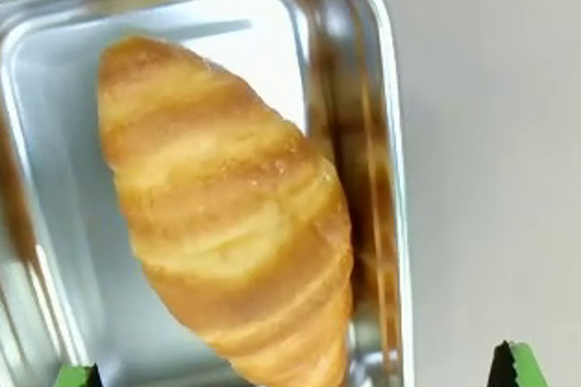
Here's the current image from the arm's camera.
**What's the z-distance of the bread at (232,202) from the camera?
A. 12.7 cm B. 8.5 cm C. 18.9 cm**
C. 18.9 cm

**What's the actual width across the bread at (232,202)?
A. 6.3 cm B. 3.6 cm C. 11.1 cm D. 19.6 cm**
A. 6.3 cm

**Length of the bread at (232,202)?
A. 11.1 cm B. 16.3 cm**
A. 11.1 cm

